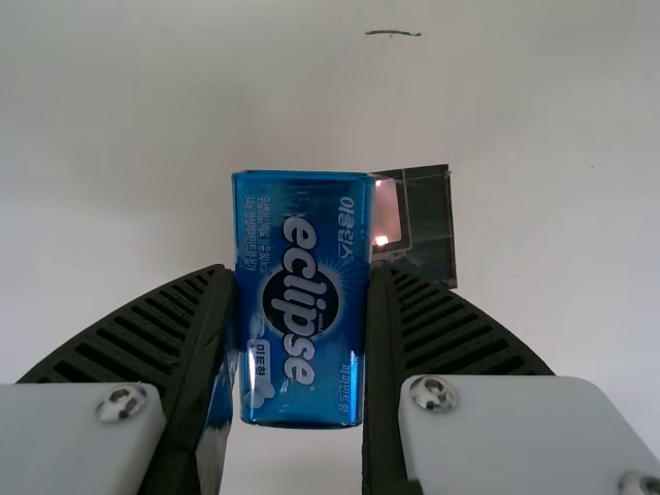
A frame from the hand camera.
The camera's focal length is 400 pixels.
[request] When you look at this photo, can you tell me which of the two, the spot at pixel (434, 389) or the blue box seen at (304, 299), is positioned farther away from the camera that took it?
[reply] The blue box seen at (304, 299)
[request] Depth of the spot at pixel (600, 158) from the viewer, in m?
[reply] 0.181 metres
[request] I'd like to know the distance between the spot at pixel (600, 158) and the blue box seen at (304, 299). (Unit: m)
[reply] 0.157 metres
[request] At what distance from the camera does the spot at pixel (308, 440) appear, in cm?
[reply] 19.9 centimetres
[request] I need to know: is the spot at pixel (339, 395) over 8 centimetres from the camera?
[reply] Yes
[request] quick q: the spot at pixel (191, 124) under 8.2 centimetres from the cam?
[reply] No
